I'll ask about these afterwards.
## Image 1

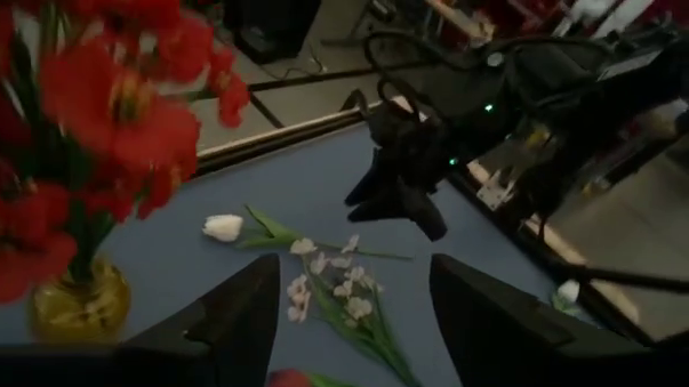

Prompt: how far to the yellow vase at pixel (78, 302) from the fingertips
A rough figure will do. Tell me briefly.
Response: My estimate: 23 centimeters.

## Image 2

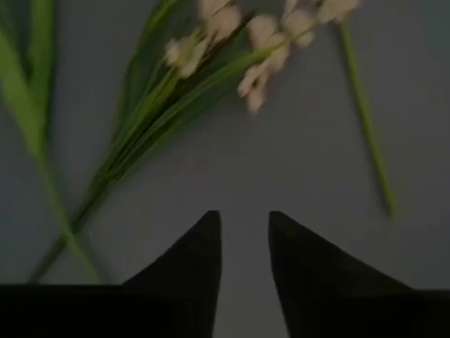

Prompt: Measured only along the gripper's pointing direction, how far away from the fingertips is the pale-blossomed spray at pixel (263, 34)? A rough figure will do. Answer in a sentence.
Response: I'd say 10 centimeters.

